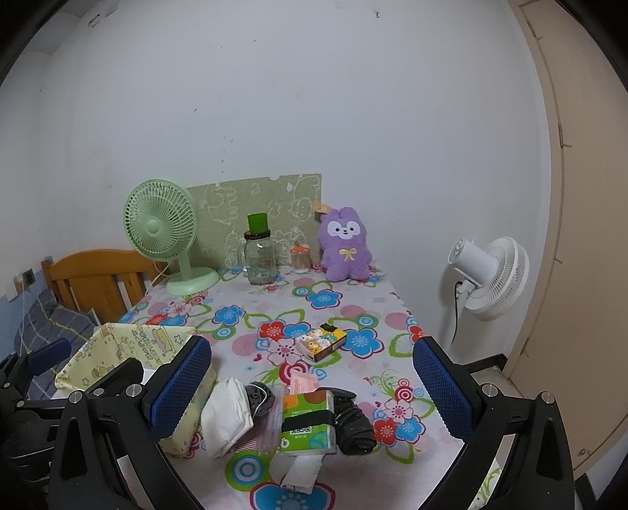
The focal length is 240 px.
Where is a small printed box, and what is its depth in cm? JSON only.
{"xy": [320, 341], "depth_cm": 37.9}
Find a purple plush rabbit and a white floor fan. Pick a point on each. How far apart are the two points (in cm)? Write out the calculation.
Purple plush rabbit: at (345, 247), depth ≈ 63.5 cm
White floor fan: at (487, 279), depth ≈ 60.6 cm
Gap across the image ≈ 46.2 cm
Depth gap = 63.5 - 60.6 = 2.9 cm
Distance = √(gap across the image² + depth gap²) = √(46.2² + 2.9²) = 46.3 cm
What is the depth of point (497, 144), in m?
0.630
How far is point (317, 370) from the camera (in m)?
0.344
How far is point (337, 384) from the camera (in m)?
0.318
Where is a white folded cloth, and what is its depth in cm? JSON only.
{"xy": [228, 416], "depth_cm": 20.7}
